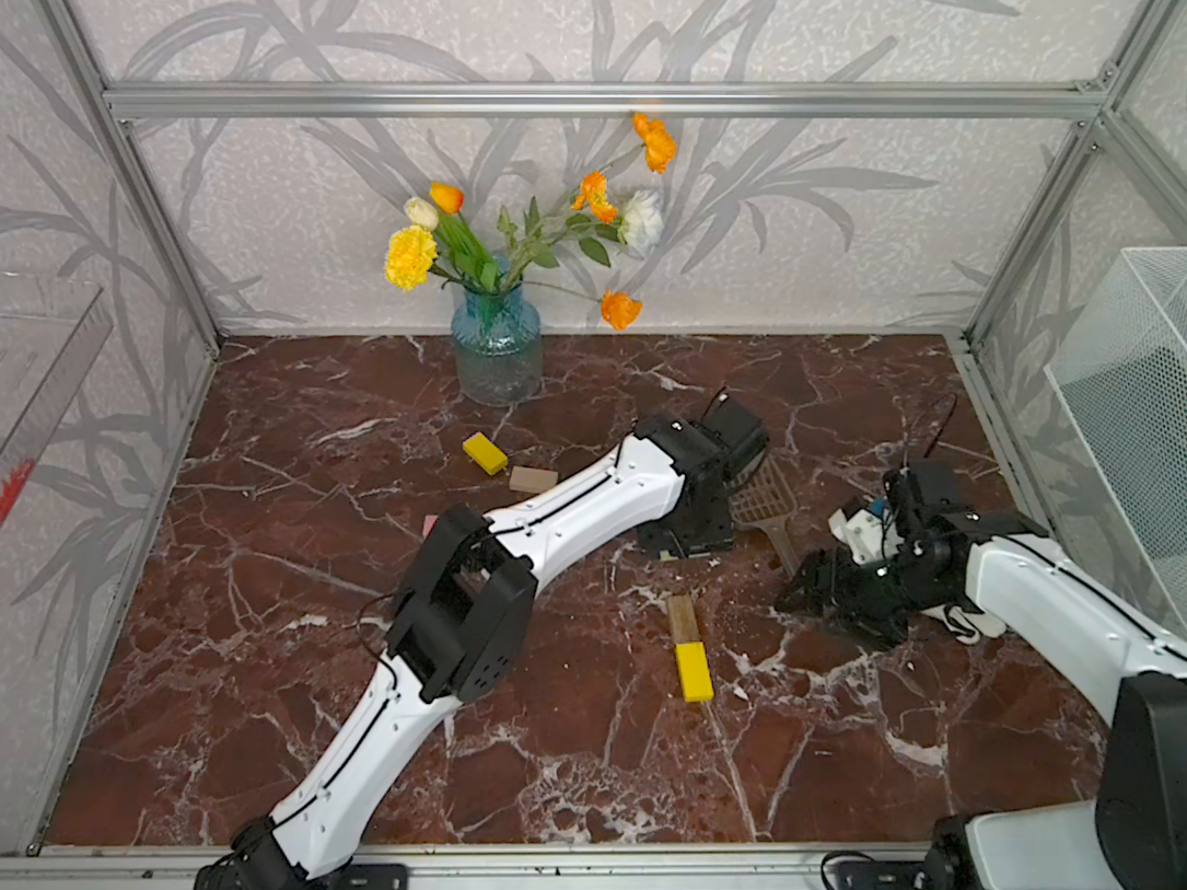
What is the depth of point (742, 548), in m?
1.00
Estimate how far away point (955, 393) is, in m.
1.17
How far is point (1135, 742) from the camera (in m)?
0.45
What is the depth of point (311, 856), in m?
0.63
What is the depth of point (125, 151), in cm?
99.1
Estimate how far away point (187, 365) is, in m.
1.22
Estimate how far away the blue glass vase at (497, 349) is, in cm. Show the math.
True size ~ 12.3 cm
Opposite edges: (451, 349), (543, 349)
Size in pixels = 543 - 451 = 92 px
Focal length ~ 810 px
Depth = focal length * true size / size in pixels = 810 * 12.3 / 92 = 108.3 cm
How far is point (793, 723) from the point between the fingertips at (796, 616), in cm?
11.4
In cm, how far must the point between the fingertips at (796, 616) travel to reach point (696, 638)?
11.6
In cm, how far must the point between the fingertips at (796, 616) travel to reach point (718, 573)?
13.1
